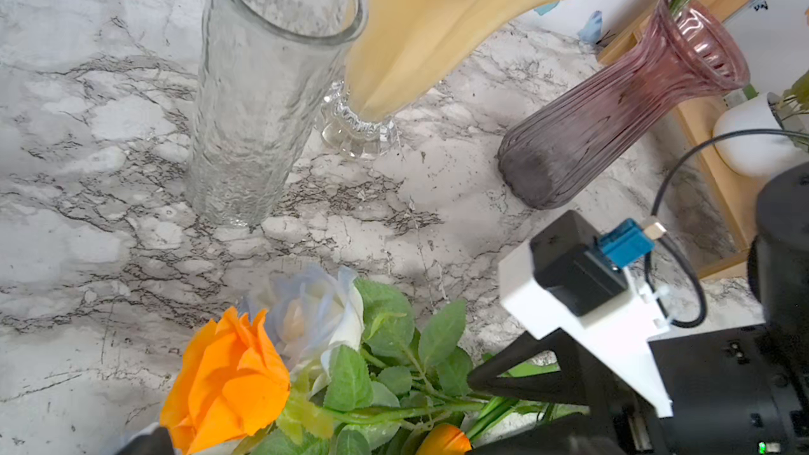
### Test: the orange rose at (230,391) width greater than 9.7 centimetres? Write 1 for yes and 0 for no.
0

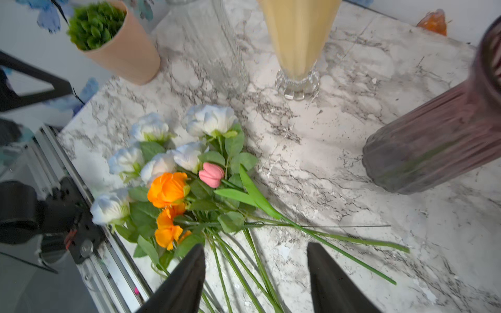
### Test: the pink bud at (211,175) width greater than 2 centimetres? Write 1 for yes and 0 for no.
1

